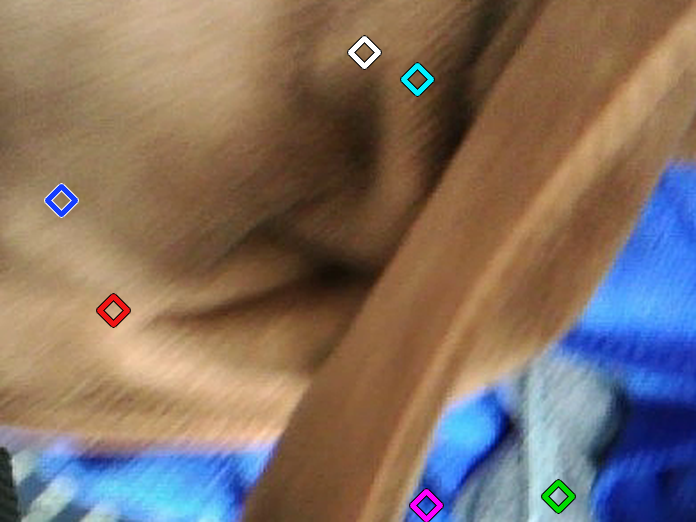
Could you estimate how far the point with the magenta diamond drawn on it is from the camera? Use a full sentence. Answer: The image puts the point with the magenta diamond drawn on it at a depth of 19.3 centimeters.
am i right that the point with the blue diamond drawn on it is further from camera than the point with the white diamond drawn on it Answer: Yes
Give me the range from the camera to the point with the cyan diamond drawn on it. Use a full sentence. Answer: The point with the cyan diamond drawn on it is at a depth of 13.0 centimeters.
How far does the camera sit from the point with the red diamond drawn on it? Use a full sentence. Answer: The distance between the camera and the point with the red diamond drawn on it comes out to 16.6 centimeters.
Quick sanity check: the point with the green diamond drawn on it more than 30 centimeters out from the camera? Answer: No
